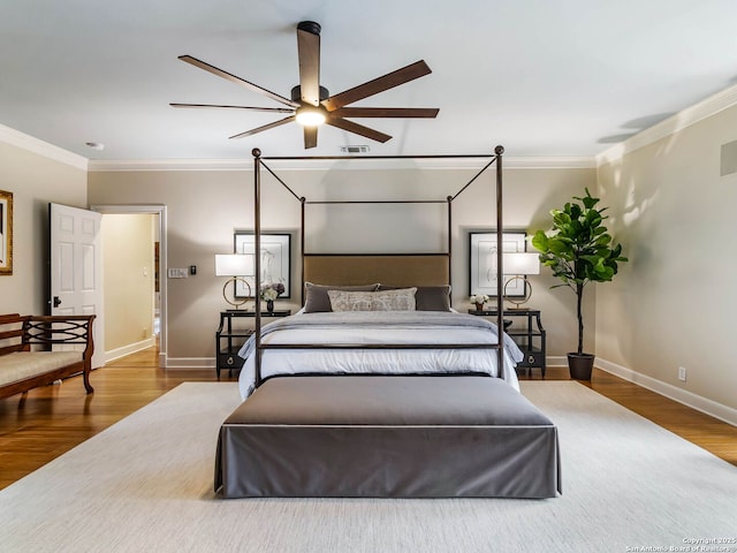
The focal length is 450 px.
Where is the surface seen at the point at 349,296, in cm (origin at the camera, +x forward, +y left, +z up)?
(477, 20, -21)

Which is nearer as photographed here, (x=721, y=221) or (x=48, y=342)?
(x=721, y=221)

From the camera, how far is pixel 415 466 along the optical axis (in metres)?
2.32

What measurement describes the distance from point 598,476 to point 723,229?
94.2 inches

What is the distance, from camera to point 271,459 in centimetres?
233

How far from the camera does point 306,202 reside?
18.6 feet

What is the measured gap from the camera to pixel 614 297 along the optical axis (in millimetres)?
5258

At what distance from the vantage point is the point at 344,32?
2717 mm

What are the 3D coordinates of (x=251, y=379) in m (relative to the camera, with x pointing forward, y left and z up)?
(3.14, 0.81, -0.72)

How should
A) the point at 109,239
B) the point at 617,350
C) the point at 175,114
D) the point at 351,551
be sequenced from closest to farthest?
1. the point at 351,551
2. the point at 175,114
3. the point at 617,350
4. the point at 109,239

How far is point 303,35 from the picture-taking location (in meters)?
2.12

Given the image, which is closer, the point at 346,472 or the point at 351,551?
the point at 351,551

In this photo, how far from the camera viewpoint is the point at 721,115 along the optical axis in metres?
3.70

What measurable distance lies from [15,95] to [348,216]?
3.37m

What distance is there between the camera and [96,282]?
566 centimetres

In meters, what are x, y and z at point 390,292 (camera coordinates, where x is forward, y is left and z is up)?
(4.84, -0.24, -0.17)

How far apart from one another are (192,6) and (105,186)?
4.09 metres

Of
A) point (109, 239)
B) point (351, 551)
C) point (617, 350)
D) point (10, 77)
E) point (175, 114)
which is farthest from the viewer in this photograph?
point (109, 239)

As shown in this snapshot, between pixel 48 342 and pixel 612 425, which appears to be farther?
pixel 48 342

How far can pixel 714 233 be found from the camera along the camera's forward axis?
12.2ft

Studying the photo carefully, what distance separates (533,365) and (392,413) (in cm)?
327

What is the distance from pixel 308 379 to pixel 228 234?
3.26 m

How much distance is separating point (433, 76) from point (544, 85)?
89 cm
